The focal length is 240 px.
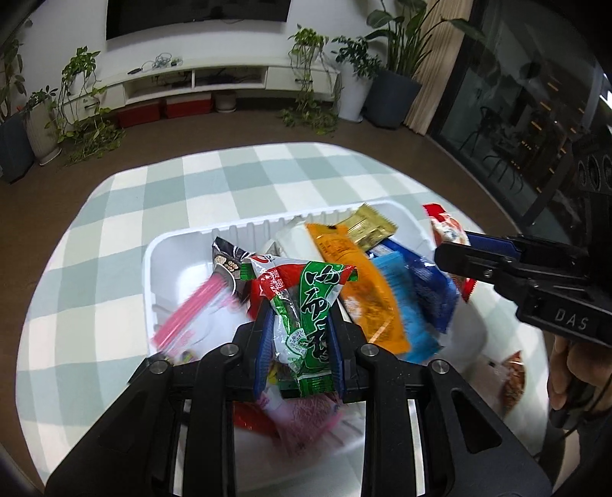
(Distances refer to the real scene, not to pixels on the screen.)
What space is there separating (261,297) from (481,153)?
9.140 ft

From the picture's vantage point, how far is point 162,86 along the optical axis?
119.6cm

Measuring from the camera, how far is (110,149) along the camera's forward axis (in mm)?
1050

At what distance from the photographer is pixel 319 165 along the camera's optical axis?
0.348 m

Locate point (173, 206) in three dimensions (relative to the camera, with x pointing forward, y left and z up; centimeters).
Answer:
(24.4, 14.4, 4.5)

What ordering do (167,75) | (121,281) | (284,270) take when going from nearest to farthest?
(284,270) → (121,281) → (167,75)

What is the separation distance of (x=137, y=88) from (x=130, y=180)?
1.611 metres

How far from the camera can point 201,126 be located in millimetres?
1314

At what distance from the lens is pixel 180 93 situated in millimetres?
1203

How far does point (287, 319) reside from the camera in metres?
0.114

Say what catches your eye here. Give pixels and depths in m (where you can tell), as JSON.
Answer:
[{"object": "orange packet", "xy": [360, 283]}, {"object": "white tray", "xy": [165, 249], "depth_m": 0.179}, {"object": "blue packet", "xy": [413, 306], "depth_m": 0.178}, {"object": "gold packet", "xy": [373, 226], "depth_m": 0.215}, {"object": "pink-striped bag", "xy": [199, 306]}, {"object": "brown-red packet", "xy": [513, 379]}]

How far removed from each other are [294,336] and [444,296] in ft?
0.508

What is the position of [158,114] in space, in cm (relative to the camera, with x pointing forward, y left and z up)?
(128.4, 100.4, 93.3)

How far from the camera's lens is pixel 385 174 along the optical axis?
377mm

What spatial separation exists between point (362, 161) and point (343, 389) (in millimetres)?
385

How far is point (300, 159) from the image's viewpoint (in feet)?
1.143

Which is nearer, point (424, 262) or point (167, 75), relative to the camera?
point (424, 262)

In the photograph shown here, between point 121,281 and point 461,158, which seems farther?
point 461,158
